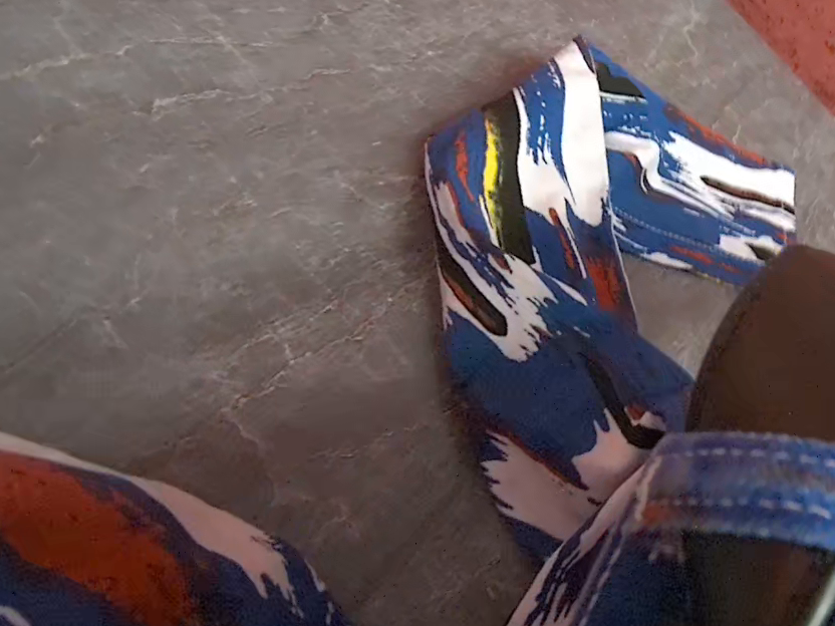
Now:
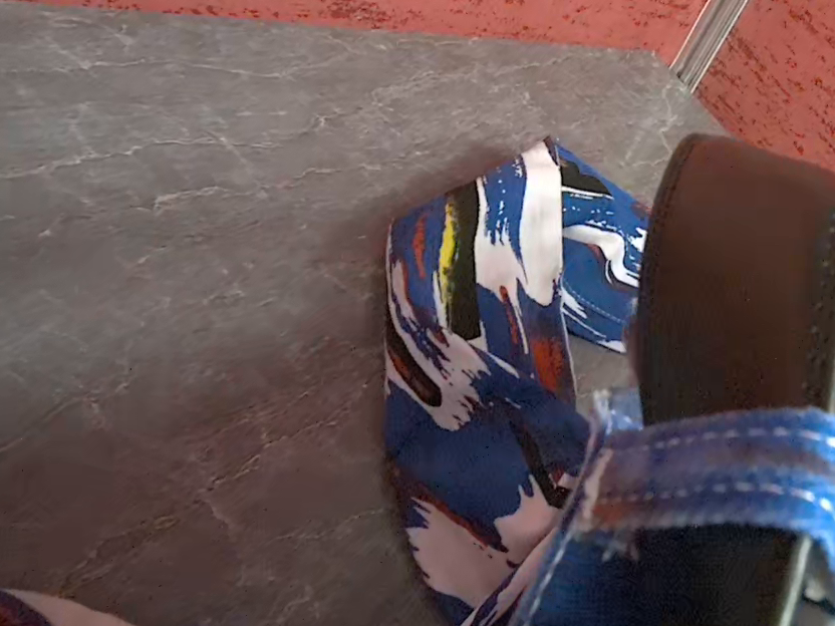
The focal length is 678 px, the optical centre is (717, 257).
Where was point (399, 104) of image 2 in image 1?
[407, 1]
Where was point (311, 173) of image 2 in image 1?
[318, 74]
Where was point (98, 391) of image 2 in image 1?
[109, 307]
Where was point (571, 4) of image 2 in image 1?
out of view
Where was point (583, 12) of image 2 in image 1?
out of view
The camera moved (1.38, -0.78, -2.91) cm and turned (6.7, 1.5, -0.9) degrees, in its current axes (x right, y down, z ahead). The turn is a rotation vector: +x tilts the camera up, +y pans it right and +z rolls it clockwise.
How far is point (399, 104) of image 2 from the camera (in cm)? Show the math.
In image 1: (407, 1)
Lens distortion: small, but non-square pixels can throw off triangulation
Estimated depth ~ 54.5 cm
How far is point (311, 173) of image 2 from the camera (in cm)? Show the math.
In image 1: (318, 74)
Lens distortion: small, but non-square pixels can throw off triangulation
Estimated depth ~ 44.9 cm
